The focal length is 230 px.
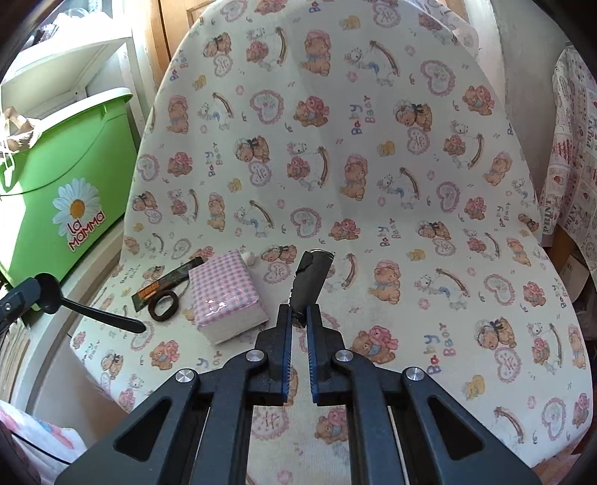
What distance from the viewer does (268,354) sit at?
0.265 ft

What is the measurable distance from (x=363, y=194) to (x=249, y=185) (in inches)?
4.80

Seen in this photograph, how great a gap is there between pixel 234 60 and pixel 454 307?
29.7 cm

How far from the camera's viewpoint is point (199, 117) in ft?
0.68

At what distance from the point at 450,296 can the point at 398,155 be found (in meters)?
0.14

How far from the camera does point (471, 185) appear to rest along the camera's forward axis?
0.19m

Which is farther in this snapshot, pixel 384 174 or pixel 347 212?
pixel 347 212

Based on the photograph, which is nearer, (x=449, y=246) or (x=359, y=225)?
(x=449, y=246)

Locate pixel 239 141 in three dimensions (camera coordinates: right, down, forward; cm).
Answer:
(-6.1, -11.3, 21.2)

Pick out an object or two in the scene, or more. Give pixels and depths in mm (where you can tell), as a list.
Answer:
- black cylindrical tube [311,278]: 130 mm
- dark wrapper [167,282]: 220 mm
- chair [373,186]: 219 mm
- dark ring [163,300]
- pink checked tissue pack [228,294]: 160 mm

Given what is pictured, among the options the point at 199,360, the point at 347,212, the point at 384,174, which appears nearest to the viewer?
the point at 199,360

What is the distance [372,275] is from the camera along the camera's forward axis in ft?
0.61

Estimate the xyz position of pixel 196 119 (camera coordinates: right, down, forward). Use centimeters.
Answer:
(-11.4, -14.9, 20.8)

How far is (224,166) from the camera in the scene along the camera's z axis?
234 millimetres

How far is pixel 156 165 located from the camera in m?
0.22

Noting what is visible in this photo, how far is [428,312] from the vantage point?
0.481 ft

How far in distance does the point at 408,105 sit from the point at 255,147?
0.16 m

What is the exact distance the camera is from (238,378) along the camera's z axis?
0.212 ft
